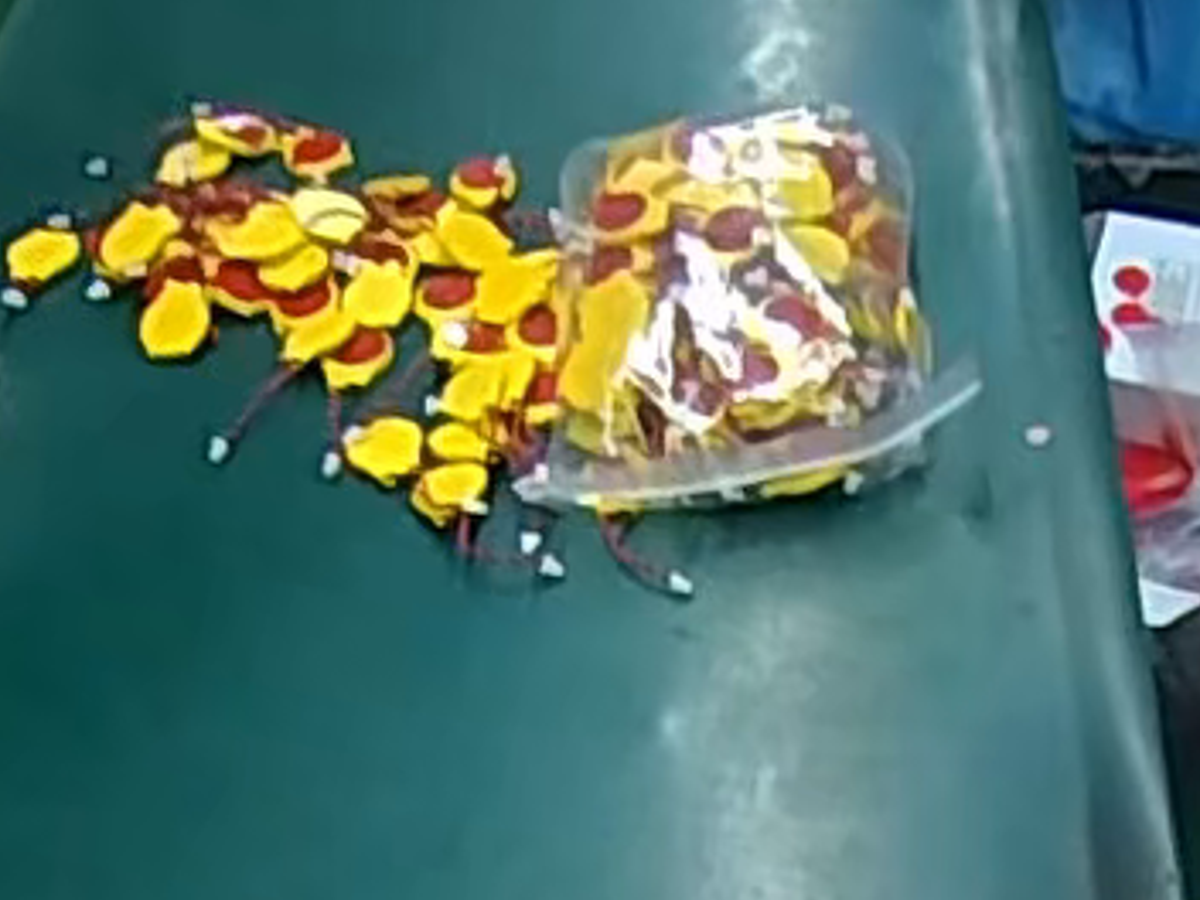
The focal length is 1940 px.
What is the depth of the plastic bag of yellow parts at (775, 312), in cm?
52.4
